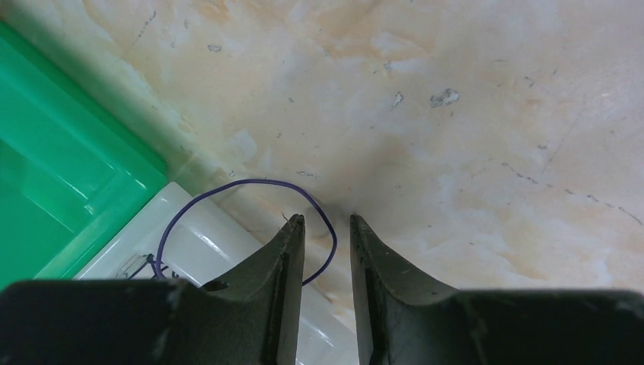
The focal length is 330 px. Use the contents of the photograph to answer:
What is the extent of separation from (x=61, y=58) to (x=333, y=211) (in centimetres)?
14.7

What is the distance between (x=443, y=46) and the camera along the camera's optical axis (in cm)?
9.9

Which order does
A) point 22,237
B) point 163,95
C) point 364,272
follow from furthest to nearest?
point 22,237
point 163,95
point 364,272

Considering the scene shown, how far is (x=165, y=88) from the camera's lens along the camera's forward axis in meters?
0.14

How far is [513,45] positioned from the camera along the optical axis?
0.303 feet

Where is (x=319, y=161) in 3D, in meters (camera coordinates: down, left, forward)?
(-0.009, 0.003, 0.139)

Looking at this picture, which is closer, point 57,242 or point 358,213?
point 358,213

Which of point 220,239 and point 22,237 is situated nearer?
point 220,239

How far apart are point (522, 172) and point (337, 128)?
0.220 feet

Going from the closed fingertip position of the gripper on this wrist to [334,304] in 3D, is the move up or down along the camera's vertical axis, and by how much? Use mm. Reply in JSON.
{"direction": "down", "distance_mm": 53}

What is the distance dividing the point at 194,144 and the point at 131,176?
0.114 ft

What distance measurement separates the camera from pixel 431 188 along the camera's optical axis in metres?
0.13

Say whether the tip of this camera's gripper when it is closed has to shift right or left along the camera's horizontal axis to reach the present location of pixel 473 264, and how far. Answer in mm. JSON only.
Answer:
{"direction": "right", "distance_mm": 64}

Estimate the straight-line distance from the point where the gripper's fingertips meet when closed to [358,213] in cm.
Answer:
1.5

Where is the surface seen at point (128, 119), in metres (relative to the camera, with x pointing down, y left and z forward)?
(-0.031, 0.099, 0.162)

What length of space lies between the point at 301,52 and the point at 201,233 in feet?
0.28

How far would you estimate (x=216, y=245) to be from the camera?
5.55 inches

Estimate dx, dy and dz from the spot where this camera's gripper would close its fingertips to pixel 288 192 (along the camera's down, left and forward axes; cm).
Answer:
(-1.5, 1.8, 0.5)

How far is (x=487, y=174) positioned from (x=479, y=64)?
0.04m

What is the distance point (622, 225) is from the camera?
0.366 feet

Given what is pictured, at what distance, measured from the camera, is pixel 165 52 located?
0.13 metres

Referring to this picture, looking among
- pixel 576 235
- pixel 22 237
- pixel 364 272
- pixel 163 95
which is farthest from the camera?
pixel 22 237

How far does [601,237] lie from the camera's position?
11.7cm

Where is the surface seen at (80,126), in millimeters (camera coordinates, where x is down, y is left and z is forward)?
(-22, 97, 127)

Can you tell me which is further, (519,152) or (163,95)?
(163,95)

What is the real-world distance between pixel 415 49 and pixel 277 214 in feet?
0.33

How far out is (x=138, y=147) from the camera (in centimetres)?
14.7
